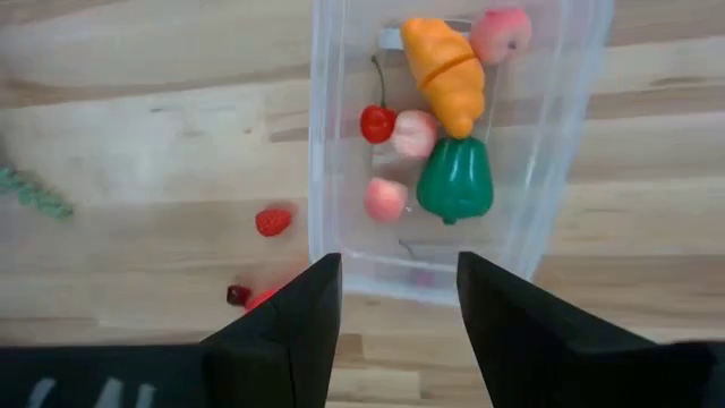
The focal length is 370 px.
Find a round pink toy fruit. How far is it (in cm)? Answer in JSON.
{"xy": [502, 28], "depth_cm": 19.8}
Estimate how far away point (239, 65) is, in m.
0.258
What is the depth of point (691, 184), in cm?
24.5
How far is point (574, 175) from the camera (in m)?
0.253
